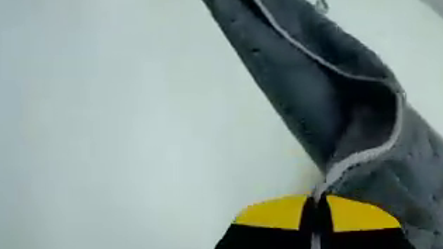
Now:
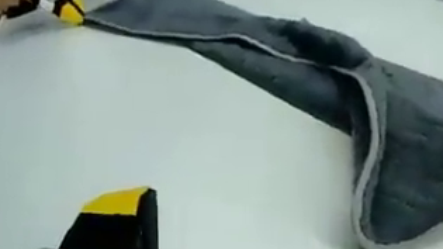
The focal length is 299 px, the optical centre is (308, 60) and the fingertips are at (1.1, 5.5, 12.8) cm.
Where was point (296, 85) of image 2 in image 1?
[276, 67]
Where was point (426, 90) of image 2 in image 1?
[413, 133]
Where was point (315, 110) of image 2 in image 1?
[281, 104]
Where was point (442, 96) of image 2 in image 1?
[425, 146]
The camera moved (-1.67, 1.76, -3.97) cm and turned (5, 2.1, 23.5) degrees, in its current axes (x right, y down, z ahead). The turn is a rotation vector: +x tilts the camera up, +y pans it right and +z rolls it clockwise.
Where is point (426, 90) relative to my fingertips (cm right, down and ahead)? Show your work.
Same point in image 1: (413, 133)
Lens distortion: small
With the camera's turn undone = (413, 133) rotated by (-5, -2.1, -23.5) degrees = (429, 113)
Disparity in y = 113 - 90 = 23 px
Pixels from centre = 113 - 60 = 53 px
Depth = (focal length * move down - pixels from centre * move ahead) / disparity = (299 * 1.76 - 53 * (-3.97)) / 23 = (526.24 - (-210.41)) / 23 = 736.65 / 23 = 32.0 cm
Right of the camera ~ 13.4 cm
Down from the camera ~ 3.4 cm
Offset = (right, down, depth) - fingertips = (13.4, 3.4, 32.0) - (1.1, 5.5, 12.8) = (12.3, -2.1, 19.2) cm
Between the fingers? no
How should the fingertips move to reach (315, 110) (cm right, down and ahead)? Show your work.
Same point in image 1: (281, 104)
Lens distortion: small
With the camera's turn undone = (281, 104) rotated by (-5, -2.1, -23.5) degrees = (295, 140)
Disparity in y = 140 - 110 = 30 px
Pixels from centre = 140 - 60 = 80 px
Depth = (focal length * move down - pixels from centre * move ahead) / disparity = (299 * 1.76 - 80 * (-3.97)) / 30 = (526.24 - (-317.6)) / 30 = 843.84 / 30 = 28.1 cm
Right of the camera = (x - centre x) * depth / focal length = (315 - 308) * 28.1 / 299 = 0.7 cm
Down from the camera = (y - centre y) * depth / focal length = (110 - 60) * 28.1 / 299 = 4.7 cm
Offset = (right, down, depth) - fingertips = (0.7, 4.7, 28.1) - (1.1, 5.5, 12.8) = (-0.4, -0.8, 15.3) cm
Between the fingers? no
